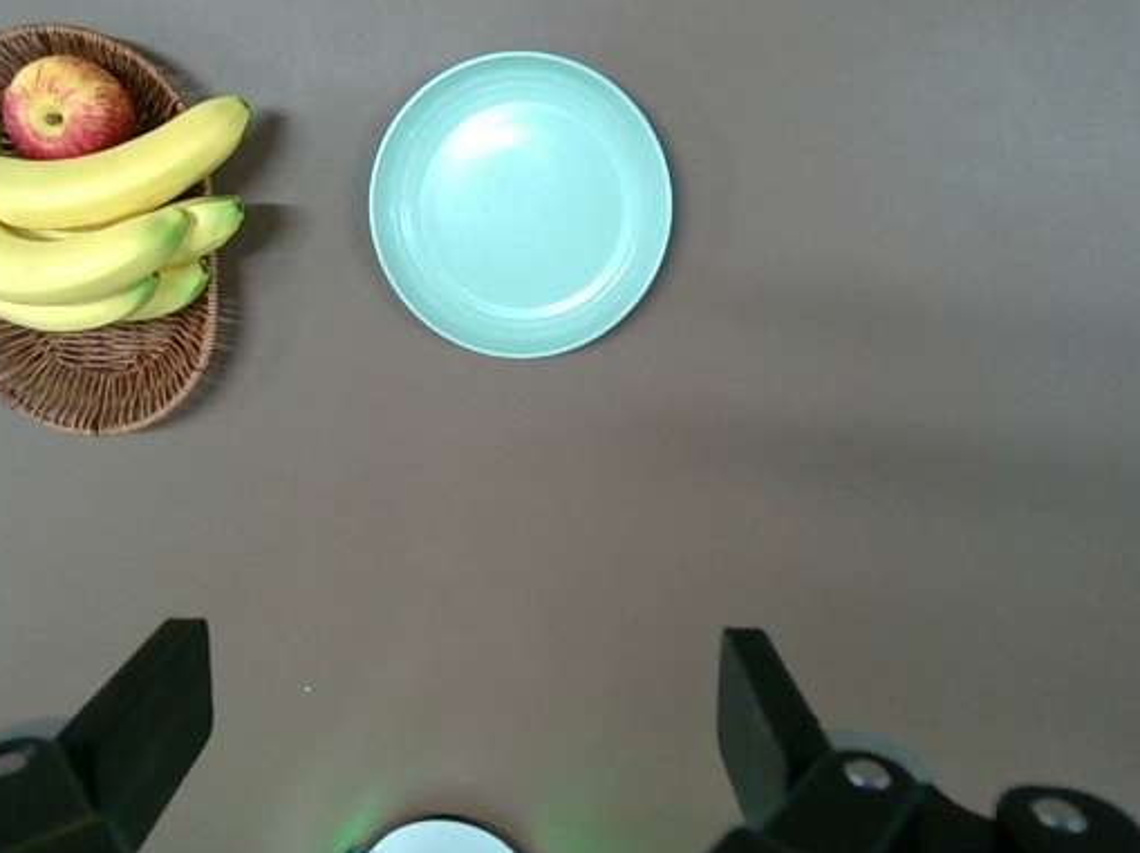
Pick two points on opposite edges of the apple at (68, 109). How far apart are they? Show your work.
Actual size ≈ 6.2 cm
Opposite edges: (68, 57), (68, 157)
Apparent size = 157 - 57 = 100 px
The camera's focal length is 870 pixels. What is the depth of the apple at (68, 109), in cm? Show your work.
Distance = focal length · actual size / apparent size = 870 · 6.2 / 100 = 53.9 cm
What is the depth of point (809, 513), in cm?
62.0
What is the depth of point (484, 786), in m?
0.695
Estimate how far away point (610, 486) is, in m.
0.630
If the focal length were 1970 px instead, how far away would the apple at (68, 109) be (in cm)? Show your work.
Distance = focal length · actual size / apparent size = 1970 · 6.2 / 100 = 122.1 cm
